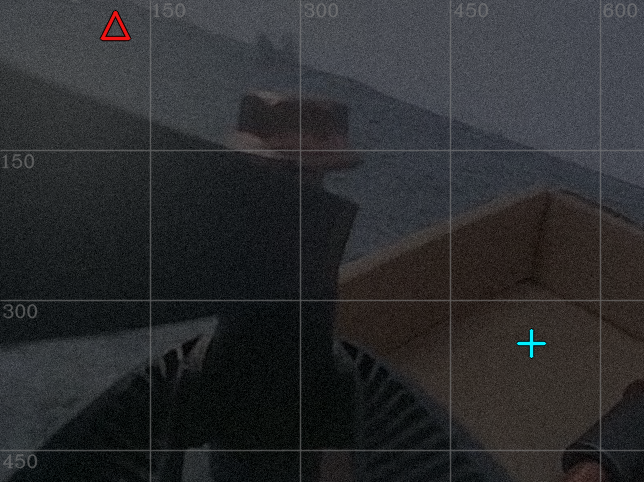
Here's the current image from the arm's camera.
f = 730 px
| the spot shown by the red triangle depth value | 53.4 centimeters. |
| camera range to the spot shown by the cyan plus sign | 26.4 centimeters. |
